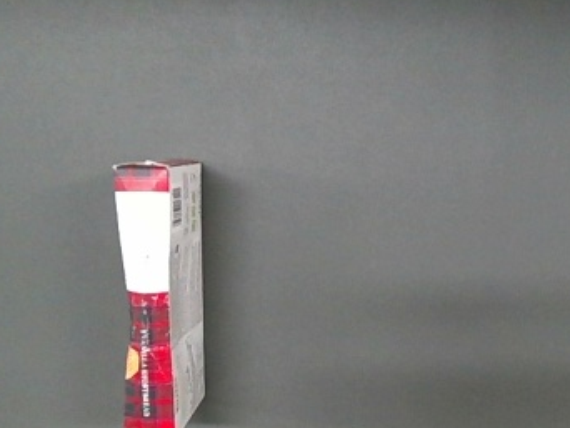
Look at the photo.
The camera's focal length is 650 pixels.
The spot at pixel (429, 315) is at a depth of 0.539 metres.
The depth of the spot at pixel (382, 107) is 0.527 metres.
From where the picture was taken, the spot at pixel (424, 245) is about 0.534 metres away.
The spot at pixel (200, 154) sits 0.546 metres from the camera.
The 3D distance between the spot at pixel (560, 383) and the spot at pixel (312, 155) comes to 0.293 metres.
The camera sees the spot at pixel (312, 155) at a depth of 0.537 metres.
